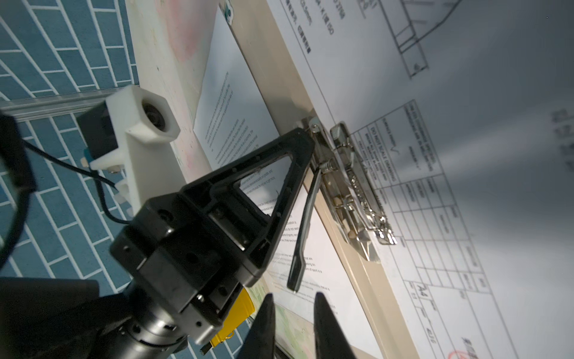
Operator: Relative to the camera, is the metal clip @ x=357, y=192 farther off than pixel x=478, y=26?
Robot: yes
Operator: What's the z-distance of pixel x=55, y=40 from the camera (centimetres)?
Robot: 39.8 cm
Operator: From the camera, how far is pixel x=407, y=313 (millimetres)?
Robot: 133 mm
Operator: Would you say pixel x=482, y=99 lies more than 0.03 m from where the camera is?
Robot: yes
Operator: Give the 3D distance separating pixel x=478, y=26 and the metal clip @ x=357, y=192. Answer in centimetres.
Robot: 8.1 cm
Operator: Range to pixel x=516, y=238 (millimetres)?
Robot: 76 mm
